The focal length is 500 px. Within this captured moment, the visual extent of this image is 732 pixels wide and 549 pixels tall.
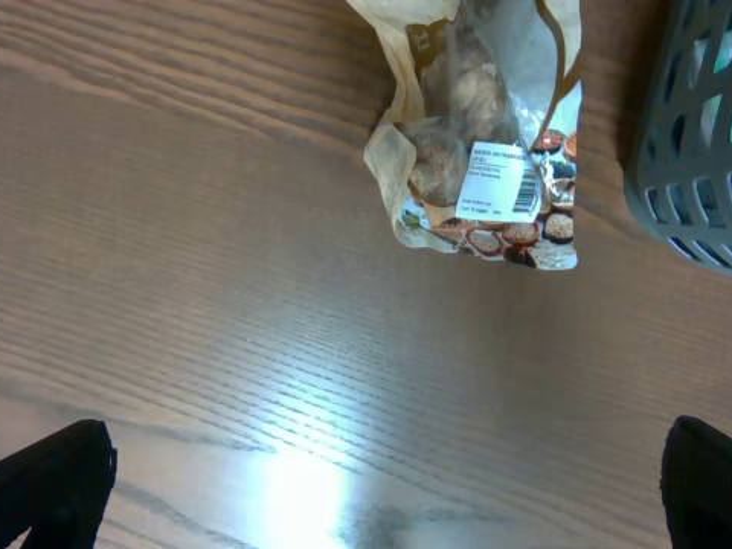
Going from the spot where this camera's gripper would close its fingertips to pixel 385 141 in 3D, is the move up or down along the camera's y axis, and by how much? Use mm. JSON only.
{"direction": "up", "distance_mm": 100}

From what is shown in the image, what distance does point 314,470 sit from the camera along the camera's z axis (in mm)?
303

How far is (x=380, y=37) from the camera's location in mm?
271

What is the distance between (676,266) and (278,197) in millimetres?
236

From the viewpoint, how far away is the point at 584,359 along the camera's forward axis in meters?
0.297

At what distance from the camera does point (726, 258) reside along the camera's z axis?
0.206 metres

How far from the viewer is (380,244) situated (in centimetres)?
29.3

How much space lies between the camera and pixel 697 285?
29.3 cm

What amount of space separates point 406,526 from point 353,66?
0.278m

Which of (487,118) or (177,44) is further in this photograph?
(177,44)

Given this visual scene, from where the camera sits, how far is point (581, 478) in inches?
11.88

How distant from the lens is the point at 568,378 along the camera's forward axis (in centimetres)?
29.8

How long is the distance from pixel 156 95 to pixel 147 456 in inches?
8.70

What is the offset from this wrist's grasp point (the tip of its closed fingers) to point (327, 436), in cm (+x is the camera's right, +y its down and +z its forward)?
(-2.0, 6.5, 20.6)

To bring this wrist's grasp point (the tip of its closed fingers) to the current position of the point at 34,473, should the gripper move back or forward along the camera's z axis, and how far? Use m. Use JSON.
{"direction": "back", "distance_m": 0.028}

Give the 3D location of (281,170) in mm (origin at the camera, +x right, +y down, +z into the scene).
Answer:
(-50, -61, 290)

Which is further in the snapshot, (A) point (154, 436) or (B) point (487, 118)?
(A) point (154, 436)

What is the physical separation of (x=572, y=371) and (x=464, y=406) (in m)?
0.067

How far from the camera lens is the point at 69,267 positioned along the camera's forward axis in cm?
29.5

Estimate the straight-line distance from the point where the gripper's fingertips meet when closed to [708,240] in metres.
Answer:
0.187

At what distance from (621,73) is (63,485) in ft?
1.049

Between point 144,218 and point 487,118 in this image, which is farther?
point 144,218

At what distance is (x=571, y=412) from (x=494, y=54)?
20.7cm

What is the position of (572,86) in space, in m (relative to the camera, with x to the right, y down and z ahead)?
(0.110, -0.101, 0.267)

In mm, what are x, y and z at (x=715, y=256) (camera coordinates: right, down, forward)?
(152, -8, 218)
